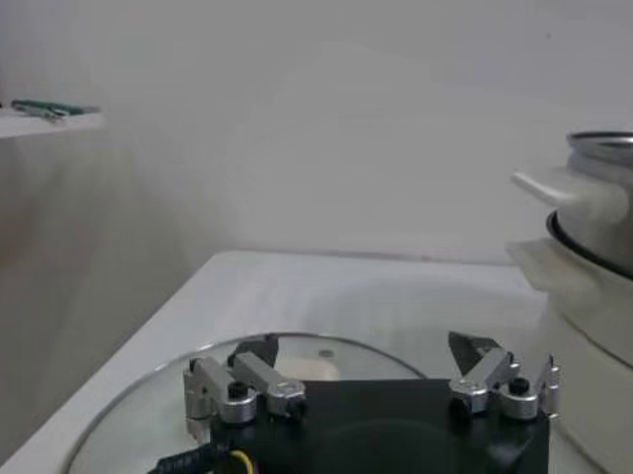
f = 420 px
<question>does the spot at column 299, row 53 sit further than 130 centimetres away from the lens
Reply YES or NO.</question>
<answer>NO</answer>
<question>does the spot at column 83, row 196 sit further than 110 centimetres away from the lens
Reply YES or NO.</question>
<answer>NO</answer>
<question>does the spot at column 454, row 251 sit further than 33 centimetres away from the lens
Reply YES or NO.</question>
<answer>YES</answer>
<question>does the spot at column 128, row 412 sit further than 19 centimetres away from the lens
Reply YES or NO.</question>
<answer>YES</answer>
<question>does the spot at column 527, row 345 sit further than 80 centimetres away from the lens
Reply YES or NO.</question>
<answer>NO</answer>
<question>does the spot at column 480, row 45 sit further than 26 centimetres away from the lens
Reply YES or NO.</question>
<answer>YES</answer>
